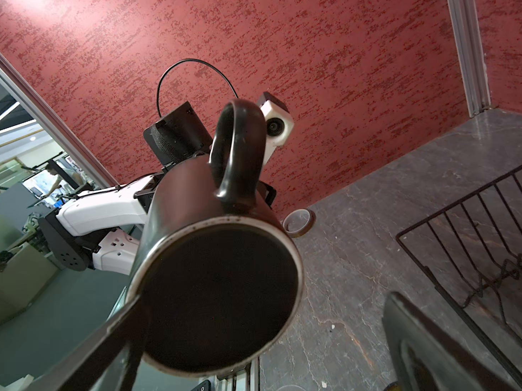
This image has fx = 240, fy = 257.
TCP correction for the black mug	18 millimetres to the left / 7 millimetres up
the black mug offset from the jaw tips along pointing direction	12 millimetres
